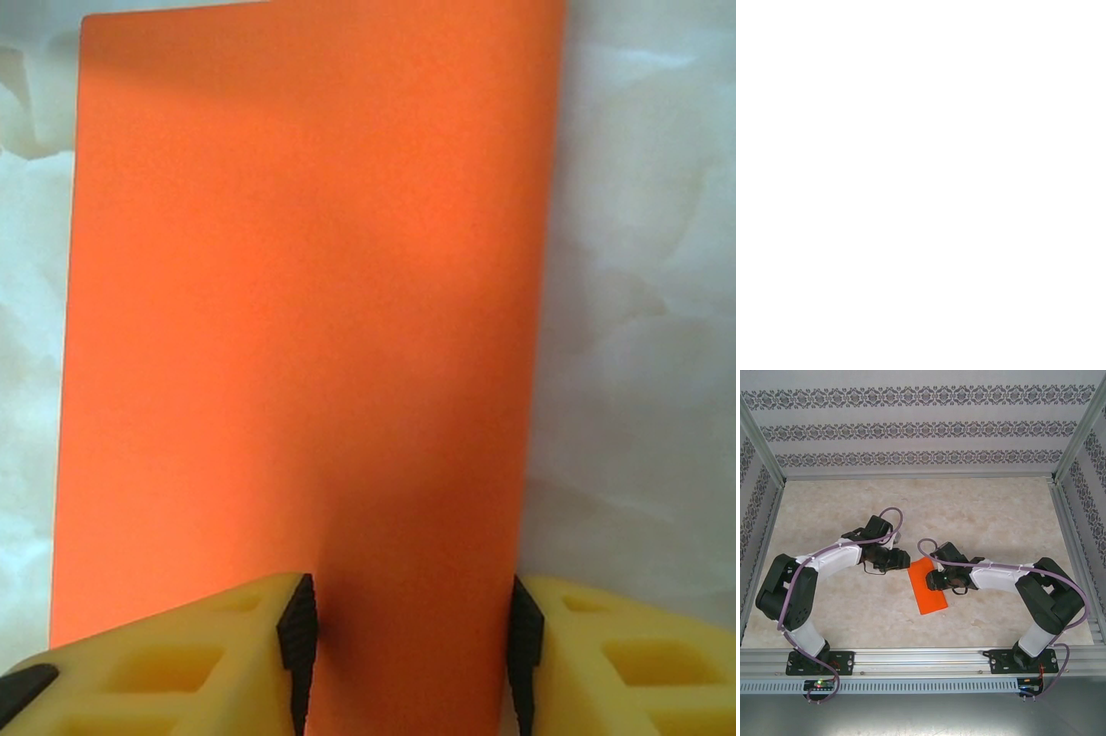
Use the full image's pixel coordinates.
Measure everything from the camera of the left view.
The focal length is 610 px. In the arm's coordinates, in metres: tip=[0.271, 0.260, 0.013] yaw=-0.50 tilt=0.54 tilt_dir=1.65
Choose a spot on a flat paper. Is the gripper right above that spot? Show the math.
Flat paper: at (303, 293)
Going straight down, the gripper lands at: (414, 602)
Offset right in the image ~ -0.017 m
Offset up in the image ~ 0.049 m
Image right, in the arm's axes = (cos(yaw), sin(yaw)) = (cos(-0.50), sin(-0.50)) = (0.878, -0.479)
Image up, in the arm's axes = (-sin(yaw), cos(yaw)) = (0.479, 0.878)
Move = offset right * image right + offset up * image up = -0.017 * (0.878, -0.479) + 0.049 * (0.479, 0.878) = (0.009, 0.051) m
Target = tip + move = (0.271, 0.260) + (0.009, 0.051) = (0.280, 0.311) m
Distance to move = sqrt(0.009**2 + 0.051**2) = 0.052 m
Lined up (within 0.02 m)? 0.052 >= 0.02, so no
